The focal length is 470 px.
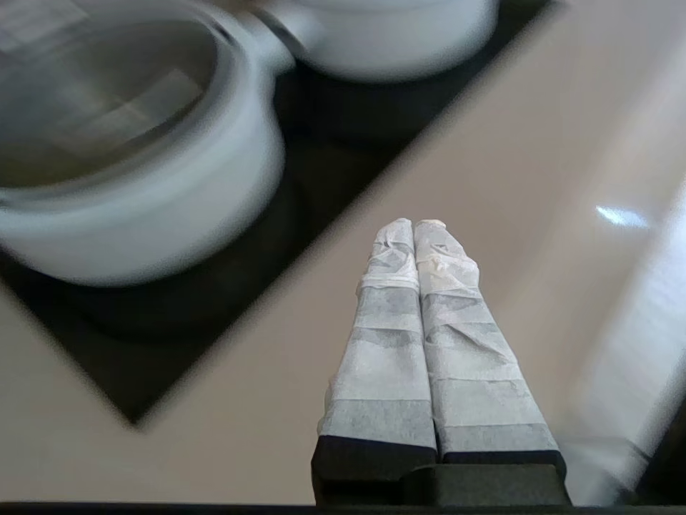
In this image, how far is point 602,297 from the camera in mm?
431

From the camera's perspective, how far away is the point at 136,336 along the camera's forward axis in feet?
1.512

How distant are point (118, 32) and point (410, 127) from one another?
379 millimetres

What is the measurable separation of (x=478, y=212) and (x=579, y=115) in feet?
0.704

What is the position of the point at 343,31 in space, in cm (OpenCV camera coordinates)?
(0.1, -28.0, 58.1)

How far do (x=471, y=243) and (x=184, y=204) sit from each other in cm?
28.8

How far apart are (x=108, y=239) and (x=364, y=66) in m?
0.384

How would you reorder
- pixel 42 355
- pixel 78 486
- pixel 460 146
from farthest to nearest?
1. pixel 460 146
2. pixel 42 355
3. pixel 78 486

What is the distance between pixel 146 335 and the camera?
1.509 ft

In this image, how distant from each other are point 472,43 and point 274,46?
1.010 ft

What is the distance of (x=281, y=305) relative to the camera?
46.5cm

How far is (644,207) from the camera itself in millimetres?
486

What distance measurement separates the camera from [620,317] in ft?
1.372

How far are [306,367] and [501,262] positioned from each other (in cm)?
22.2

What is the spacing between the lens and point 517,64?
64.8 cm

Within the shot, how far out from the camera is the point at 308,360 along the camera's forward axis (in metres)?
0.428

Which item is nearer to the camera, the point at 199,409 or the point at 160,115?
the point at 199,409

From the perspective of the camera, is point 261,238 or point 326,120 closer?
point 261,238

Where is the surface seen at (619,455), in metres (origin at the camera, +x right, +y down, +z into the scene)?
(0.223, 0.160, 0.355)

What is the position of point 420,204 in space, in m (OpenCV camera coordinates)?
(0.088, -0.060, 0.520)

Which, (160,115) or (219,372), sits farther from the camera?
(160,115)

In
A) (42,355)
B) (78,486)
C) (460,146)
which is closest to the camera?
(78,486)

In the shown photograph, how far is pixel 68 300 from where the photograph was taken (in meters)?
0.491
